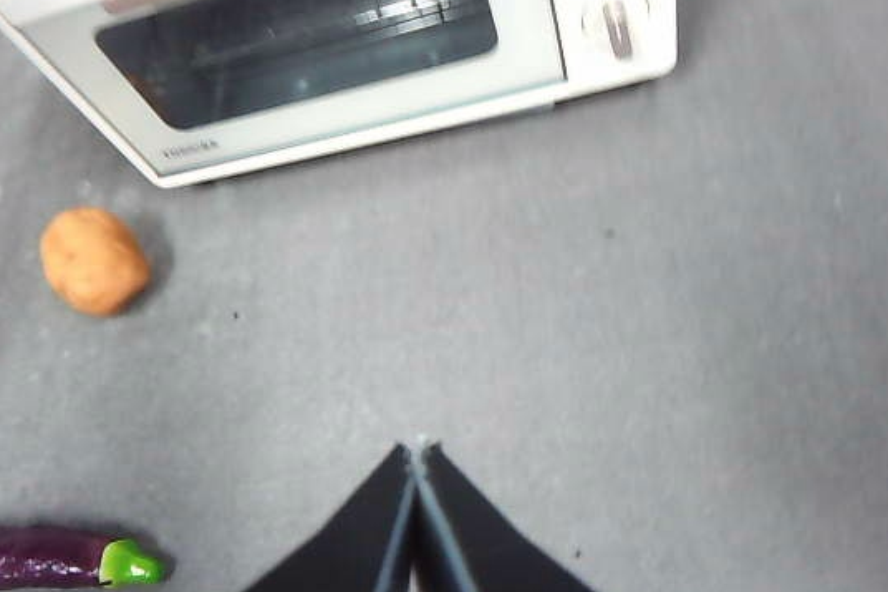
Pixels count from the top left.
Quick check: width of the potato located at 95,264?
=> approximately 73 millimeters
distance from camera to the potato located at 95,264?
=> approximately 485 millimeters
